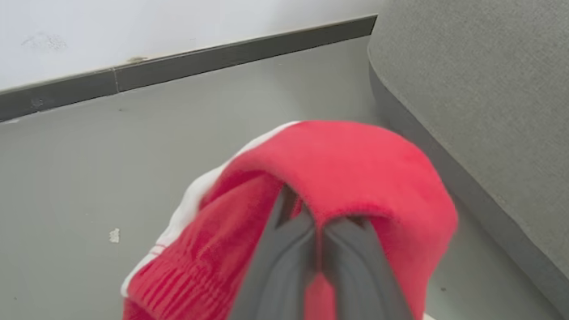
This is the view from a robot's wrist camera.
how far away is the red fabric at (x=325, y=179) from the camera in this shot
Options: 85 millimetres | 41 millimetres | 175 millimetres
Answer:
85 millimetres
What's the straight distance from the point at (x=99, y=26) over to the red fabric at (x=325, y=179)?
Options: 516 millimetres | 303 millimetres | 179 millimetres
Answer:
516 millimetres
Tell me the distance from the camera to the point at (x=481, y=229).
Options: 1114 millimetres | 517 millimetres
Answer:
517 millimetres
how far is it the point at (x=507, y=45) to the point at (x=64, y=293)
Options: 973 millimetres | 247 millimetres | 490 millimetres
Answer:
490 millimetres
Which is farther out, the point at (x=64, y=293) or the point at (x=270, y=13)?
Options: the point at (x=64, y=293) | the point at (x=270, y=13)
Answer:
the point at (x=270, y=13)
